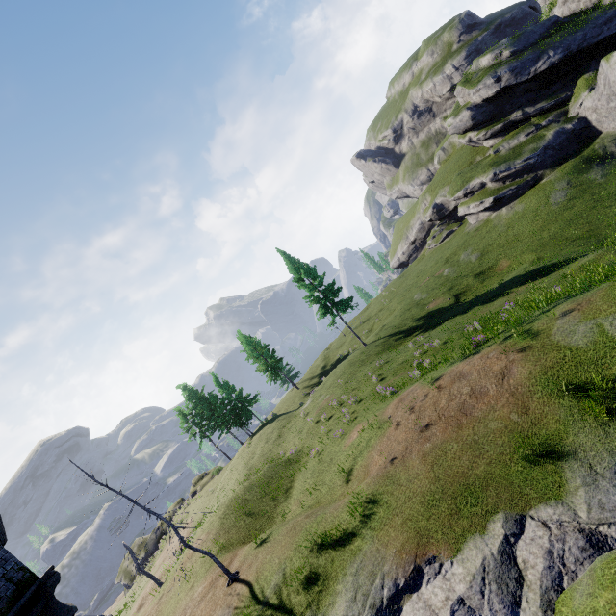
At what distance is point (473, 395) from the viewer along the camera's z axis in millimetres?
11875

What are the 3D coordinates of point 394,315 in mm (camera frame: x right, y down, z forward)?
(11161, 935, 39906)

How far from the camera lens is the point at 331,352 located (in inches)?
2047

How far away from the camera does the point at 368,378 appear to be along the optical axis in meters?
26.3

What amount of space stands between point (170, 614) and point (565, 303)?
2347cm

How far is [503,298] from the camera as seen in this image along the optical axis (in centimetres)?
2381

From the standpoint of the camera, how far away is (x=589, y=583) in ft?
18.9

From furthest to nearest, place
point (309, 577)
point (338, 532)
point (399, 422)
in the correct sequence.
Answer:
point (399, 422)
point (338, 532)
point (309, 577)

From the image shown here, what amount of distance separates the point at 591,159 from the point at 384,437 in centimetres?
3727

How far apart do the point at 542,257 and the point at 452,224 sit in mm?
24135

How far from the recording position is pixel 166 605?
1698cm

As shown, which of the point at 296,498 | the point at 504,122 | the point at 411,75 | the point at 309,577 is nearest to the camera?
the point at 309,577

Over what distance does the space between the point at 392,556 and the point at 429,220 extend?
5247 centimetres

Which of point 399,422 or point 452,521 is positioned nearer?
point 452,521

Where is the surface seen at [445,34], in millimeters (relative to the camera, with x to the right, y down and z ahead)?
(25884, -51677, 58125)

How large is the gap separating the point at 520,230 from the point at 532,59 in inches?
756

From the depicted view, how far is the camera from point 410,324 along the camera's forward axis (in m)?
33.3

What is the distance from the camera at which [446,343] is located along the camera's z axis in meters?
21.8

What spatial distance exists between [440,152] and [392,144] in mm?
19709

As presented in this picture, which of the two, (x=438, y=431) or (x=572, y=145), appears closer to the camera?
(x=438, y=431)

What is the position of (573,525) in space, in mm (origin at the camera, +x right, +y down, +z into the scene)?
(6138, 5024, 7129)

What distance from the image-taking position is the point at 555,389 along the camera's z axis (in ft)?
31.8

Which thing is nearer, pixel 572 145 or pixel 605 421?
pixel 605 421
